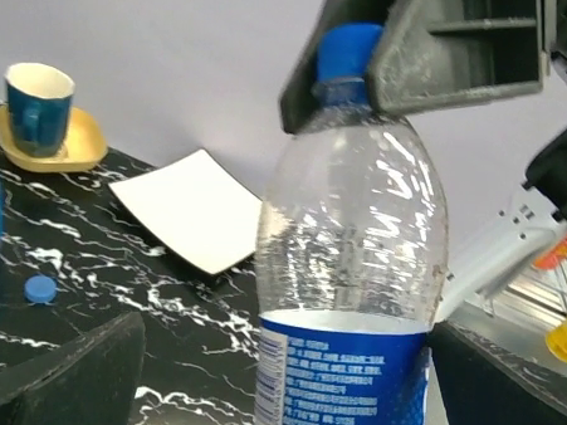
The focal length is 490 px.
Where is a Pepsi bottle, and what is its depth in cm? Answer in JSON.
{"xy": [345, 338], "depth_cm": 13.7}
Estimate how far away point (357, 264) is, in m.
0.137
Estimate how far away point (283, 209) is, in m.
0.147
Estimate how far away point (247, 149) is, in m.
0.841
